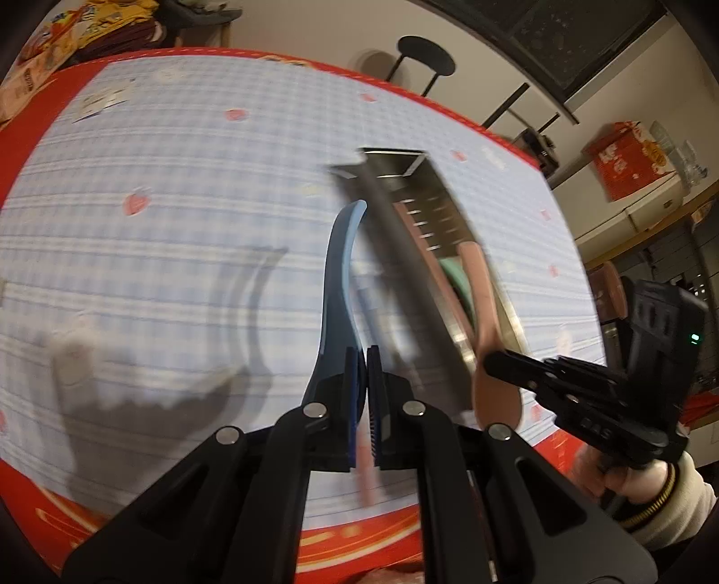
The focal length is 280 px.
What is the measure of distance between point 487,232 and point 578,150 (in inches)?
76.39

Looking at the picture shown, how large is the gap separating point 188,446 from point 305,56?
1310mm

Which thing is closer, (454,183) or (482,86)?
(454,183)

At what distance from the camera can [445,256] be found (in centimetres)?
30.3

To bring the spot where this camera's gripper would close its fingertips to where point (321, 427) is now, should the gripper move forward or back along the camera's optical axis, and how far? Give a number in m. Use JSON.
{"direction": "back", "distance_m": 0.056}

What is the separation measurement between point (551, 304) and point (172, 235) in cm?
51.6

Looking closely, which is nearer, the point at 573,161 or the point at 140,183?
the point at 140,183

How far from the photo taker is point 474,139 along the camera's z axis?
483mm

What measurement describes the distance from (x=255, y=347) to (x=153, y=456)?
0.394 ft

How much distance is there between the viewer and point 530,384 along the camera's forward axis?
149 mm

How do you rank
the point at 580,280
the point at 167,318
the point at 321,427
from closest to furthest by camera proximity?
1. the point at 321,427
2. the point at 167,318
3. the point at 580,280

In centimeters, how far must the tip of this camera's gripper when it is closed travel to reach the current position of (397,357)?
11.2

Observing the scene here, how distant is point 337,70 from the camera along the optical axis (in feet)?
1.271

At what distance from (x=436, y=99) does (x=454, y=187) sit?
1145 mm

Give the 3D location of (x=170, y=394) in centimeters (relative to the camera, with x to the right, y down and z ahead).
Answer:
(-13.2, 7.4, 15.0)

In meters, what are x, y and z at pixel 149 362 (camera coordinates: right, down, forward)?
(-0.150, 0.053, 0.151)

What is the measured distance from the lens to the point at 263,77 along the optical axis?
12.01 inches

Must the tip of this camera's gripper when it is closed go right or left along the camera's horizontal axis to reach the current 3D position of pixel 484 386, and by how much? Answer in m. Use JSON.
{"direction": "right", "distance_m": 0.090}

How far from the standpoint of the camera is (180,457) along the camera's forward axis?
0.445 feet

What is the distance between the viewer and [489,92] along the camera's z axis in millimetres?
1056

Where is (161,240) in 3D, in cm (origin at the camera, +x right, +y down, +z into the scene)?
(-16.3, -4.0, 18.3)

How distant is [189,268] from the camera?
0.187 m

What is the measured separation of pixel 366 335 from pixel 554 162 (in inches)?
56.83

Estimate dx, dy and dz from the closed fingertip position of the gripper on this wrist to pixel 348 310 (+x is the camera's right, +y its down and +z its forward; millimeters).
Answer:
(-5, -24, 1)

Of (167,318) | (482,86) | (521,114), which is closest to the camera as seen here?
(167,318)

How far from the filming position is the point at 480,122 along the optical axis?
49.82 inches

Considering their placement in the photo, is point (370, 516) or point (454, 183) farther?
point (454, 183)
